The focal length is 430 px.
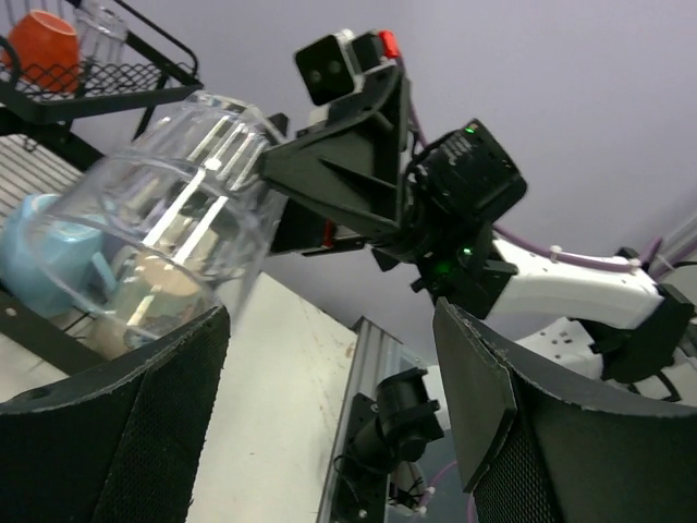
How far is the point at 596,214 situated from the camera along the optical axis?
2.258 feet

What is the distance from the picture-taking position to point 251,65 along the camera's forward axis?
66.1 centimetres

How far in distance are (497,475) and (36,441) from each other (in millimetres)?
91

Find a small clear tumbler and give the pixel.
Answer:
(104,27)

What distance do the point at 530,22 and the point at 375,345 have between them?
572 mm

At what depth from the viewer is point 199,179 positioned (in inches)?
6.25

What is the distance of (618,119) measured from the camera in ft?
2.044

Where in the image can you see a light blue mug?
(38, 262)

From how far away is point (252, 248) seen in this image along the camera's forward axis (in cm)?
17.6

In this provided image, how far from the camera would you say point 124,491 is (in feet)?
0.279

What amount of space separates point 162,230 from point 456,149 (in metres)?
0.218

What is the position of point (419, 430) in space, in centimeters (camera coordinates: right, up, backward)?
(7.4, -18.9, -48.3)

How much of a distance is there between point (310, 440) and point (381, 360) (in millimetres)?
249

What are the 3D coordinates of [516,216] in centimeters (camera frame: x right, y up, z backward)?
(27.0, 8.1, -70.8)

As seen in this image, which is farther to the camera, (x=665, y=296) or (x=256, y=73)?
(x=256, y=73)

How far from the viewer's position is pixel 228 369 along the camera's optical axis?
55.7 centimetres

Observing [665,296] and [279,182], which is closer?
[279,182]

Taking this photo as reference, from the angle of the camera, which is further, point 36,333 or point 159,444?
point 36,333

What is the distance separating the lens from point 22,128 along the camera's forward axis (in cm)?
60.7
